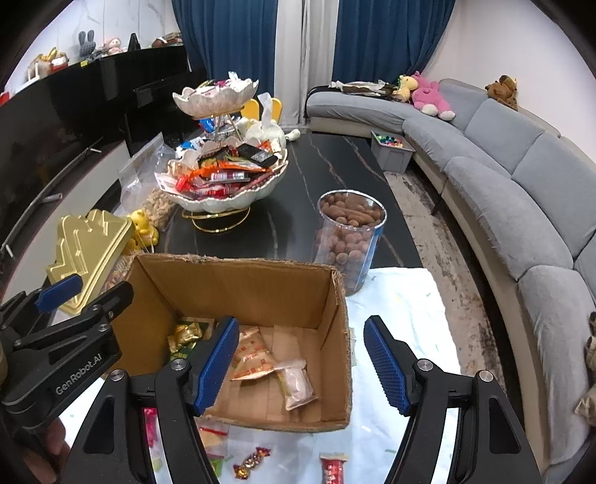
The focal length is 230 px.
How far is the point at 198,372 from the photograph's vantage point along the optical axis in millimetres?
73

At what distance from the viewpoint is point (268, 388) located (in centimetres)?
26.3

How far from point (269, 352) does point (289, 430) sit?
6.16 inches

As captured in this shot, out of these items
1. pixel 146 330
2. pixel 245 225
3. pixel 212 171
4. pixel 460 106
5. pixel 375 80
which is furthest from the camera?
pixel 375 80

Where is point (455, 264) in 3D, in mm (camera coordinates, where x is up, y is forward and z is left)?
(-41, 948, -752)

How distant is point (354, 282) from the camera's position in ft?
1.144

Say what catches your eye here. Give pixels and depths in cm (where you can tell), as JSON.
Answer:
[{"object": "white packet", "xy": [295, 383], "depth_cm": 24.8}, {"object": "open cardboard box", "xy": [238, 282], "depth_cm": 24.3}, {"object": "grey sofa", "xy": [522, 194]}]

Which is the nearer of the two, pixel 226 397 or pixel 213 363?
pixel 213 363

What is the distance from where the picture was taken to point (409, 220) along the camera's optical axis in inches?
45.33

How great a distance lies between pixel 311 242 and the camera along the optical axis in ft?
1.491

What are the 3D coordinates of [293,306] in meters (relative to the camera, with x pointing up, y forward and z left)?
(-0.061, 0.274, 0.010)

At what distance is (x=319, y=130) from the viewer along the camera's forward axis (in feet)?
5.224

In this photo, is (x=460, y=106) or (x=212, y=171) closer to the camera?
(x=212, y=171)

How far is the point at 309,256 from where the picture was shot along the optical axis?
1.414ft

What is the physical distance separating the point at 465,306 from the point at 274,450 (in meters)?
0.944

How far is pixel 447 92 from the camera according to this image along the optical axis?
4.918 ft

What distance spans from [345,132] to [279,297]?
5.551 ft

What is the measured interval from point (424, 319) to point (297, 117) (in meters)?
2.390
